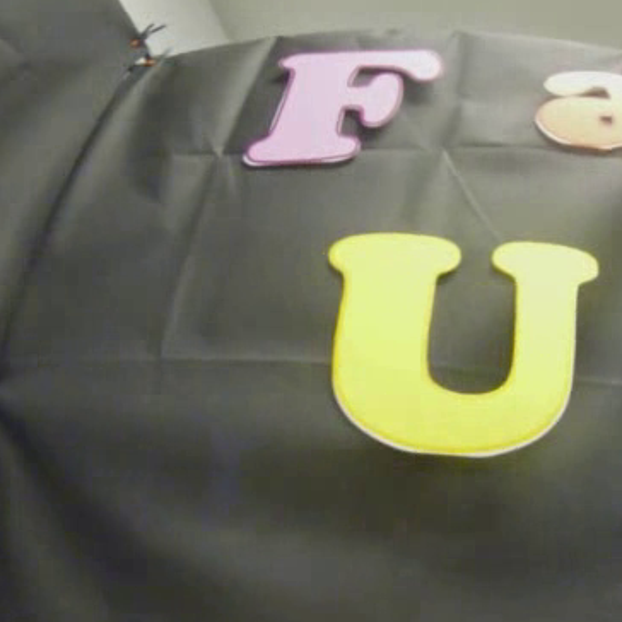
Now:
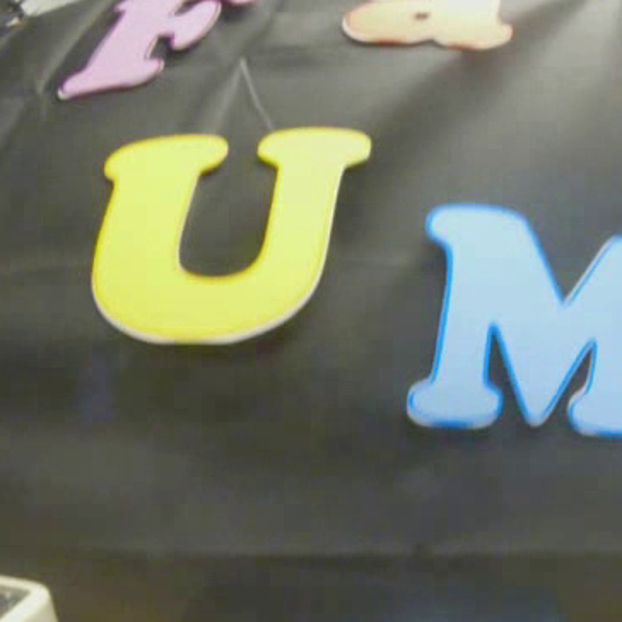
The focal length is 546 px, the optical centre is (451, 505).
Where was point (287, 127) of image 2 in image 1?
[516, 237]
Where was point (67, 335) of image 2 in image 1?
[299, 432]
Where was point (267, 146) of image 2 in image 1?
[501, 256]
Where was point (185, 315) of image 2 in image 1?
[438, 428]
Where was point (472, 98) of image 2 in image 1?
out of view
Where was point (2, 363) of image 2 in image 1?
[220, 452]
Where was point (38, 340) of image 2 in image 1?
[264, 434]
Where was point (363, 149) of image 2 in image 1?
[591, 268]
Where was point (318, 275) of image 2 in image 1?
[566, 398]
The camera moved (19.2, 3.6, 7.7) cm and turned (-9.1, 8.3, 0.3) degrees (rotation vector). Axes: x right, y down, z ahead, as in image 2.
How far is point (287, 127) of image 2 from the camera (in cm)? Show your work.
In image 1: (516, 237)
Lens distortion: too large to triangulate
Depth by eye: about 51.1 cm
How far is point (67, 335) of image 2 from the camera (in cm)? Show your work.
In image 1: (299, 432)
Lens distortion: too large to triangulate
Depth by eye: about 51.8 cm
